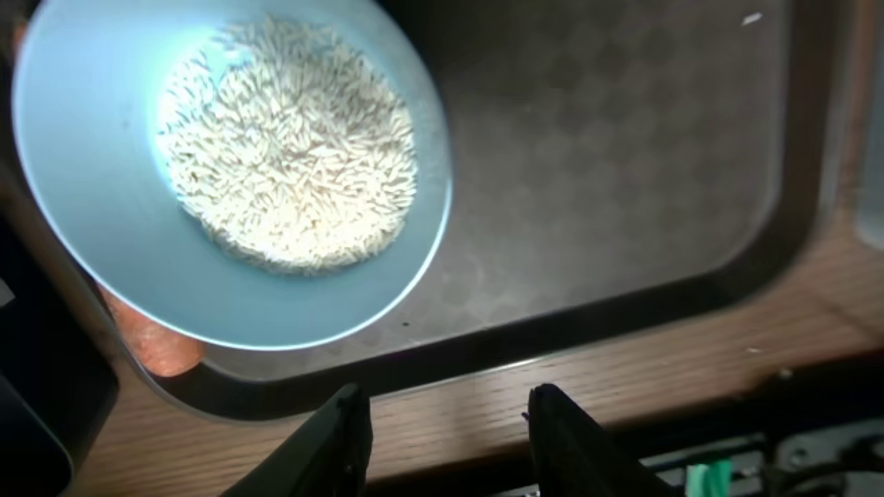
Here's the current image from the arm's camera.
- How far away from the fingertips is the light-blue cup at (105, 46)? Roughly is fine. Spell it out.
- fourteen centimetres
